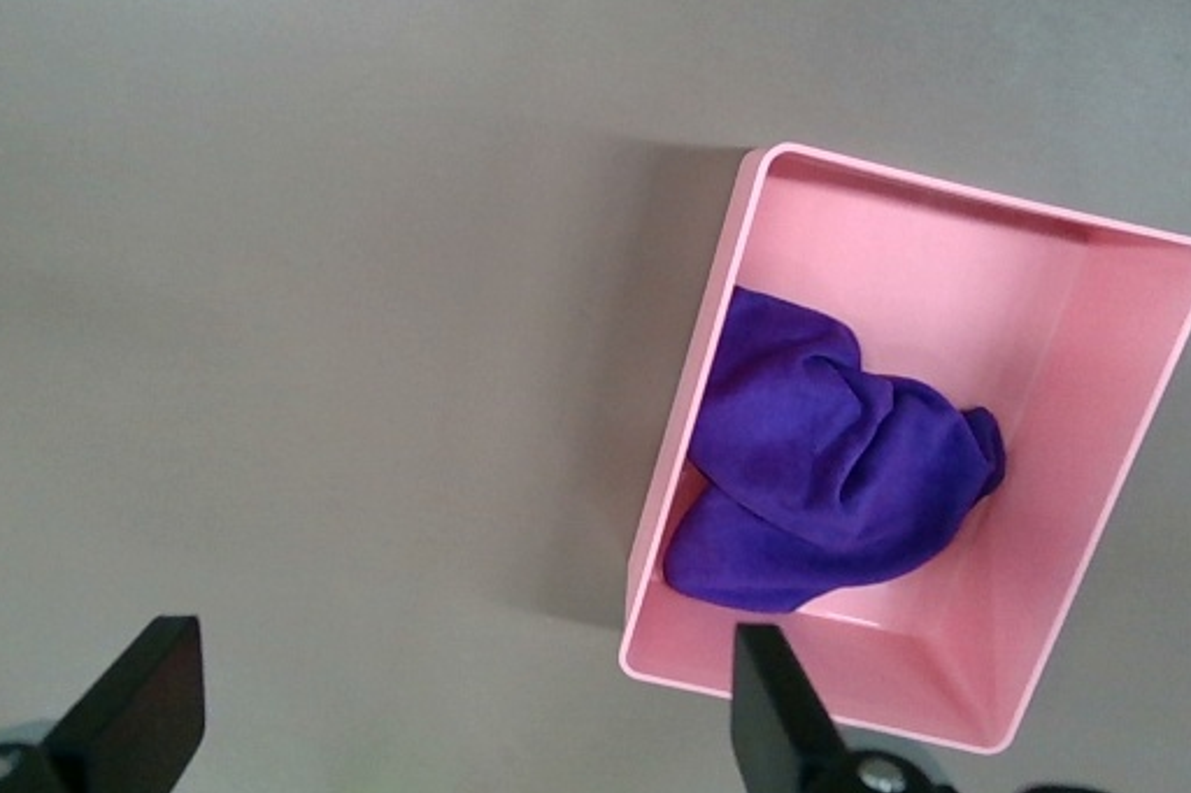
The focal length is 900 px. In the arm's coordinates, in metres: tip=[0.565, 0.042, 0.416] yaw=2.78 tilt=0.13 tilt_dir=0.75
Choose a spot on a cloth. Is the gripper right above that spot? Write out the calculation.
Cloth: pixel (822, 484)
Spot straight below the gripper: (550, 254)
Error right in the image ≈ 0.170 m
Error up in the image ≈ -0.141 m
Image right, in the arm's axes = (cos(yaw), sin(yaw)) = (cos(2.78), sin(2.78)) = (-0.935, 0.354)
Image up, in the arm's axes = (-sin(yaw), cos(yaw)) = (-0.354, -0.935)
Move = error right × image right + error up × image up = 0.170 × (-0.935, 0.354) + (-0.141) × (-0.354, -0.935) = (-0.109, 0.192) m
Goal = tip + move = (0.565, 0.042) + (-0.109, 0.192) = (0.456, 0.234) m
Distance to move = √((-0.109)² + 0.192²) = 0.221 m
Lined up (within 0.02 m)? 0.221 ≥ 0.02, so no
